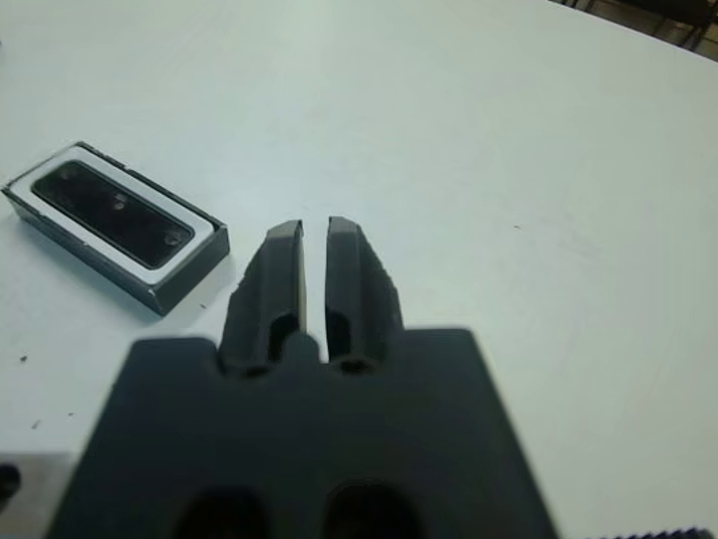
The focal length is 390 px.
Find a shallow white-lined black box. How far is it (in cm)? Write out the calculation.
Pixel: (118, 221)
Edge pixels: (86, 263), (145, 178)
Apparent size = √((145 − 86)² + (263 − 178)²) = 103 px
Real size ≈ 5.2 cm
Distance = focal length × real size ÷ apparent size = 390 × 5.2 ÷ 103 = 19.7 cm
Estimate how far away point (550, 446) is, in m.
0.163
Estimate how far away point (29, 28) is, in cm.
34.5
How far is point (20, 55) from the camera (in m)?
0.315
